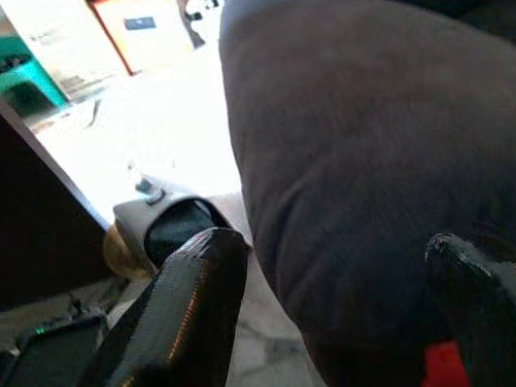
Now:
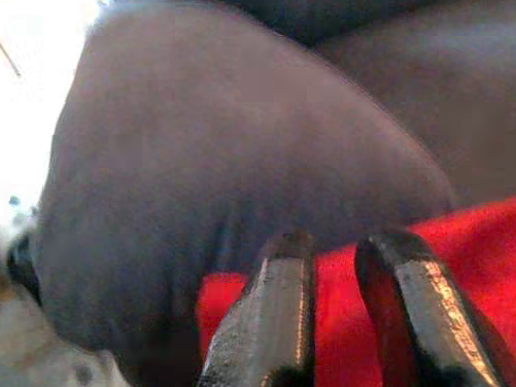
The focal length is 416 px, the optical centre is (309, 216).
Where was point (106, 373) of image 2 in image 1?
hidden
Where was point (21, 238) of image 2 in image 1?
[156, 218]
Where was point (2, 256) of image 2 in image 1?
[138, 236]
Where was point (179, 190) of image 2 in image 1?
[431, 180]
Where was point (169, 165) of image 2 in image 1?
[413, 153]
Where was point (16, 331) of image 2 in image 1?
hidden
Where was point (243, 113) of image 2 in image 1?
[474, 97]
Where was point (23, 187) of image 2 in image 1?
[151, 173]
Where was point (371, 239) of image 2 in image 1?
on the gripper
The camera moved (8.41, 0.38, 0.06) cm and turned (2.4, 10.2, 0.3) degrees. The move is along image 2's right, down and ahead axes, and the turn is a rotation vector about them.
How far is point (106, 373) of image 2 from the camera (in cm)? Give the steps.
In image 1: hidden, so can't triangulate
Depth by eye ≈ 81.9 cm
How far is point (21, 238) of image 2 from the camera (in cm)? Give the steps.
In image 1: (156, 218)
Lens distortion: small
Corrected for the turn = (156, 218) rotated by (-2.4, -10.2, -0.3) degrees = (65, 238)
Shift in x = 65 − 21 = 44 px
Pixels from centre = 65 − 309 = -244 px
Depth = (focal length × move right − pixels from centre × move ahead) / shift = (416 × 8.41 − (-244) × 0.06) / 44 = (3498.56 − (-14.64)) / 44 = 3513.2 / 44 = 79.8 cm
